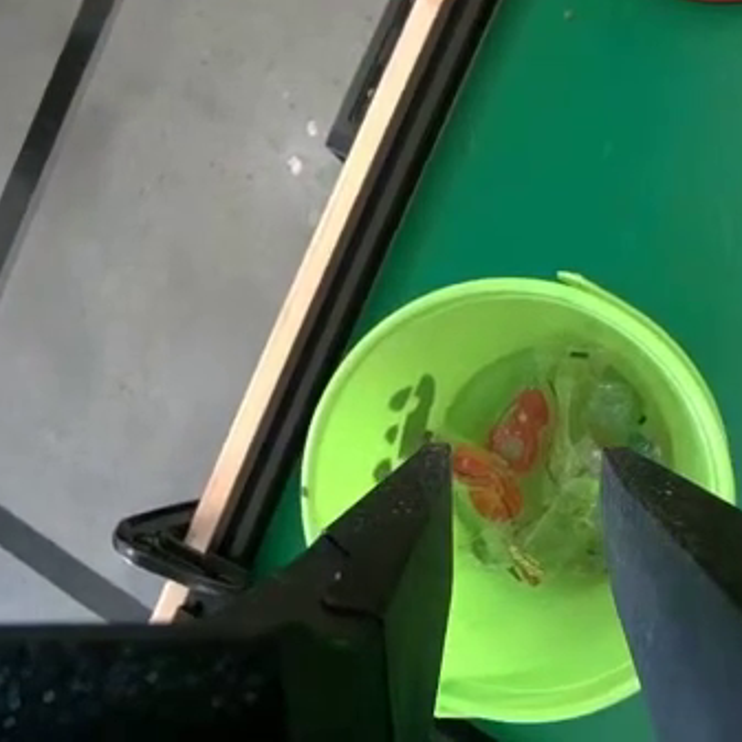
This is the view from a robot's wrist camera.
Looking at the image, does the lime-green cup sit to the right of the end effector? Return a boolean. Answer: True
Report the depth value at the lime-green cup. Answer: 10.2 inches.
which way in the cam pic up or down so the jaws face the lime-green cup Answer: Down.
